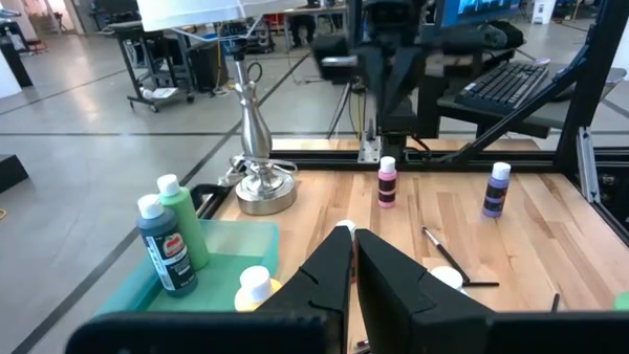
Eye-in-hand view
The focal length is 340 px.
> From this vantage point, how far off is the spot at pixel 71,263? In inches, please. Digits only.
68.1
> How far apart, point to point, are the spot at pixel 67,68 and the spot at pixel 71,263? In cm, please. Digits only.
400.7
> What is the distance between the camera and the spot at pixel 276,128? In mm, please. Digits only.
2709
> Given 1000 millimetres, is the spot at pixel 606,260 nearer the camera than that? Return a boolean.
true
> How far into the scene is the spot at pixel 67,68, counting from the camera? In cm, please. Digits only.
458.6
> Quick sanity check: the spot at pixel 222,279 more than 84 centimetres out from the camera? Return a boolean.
false
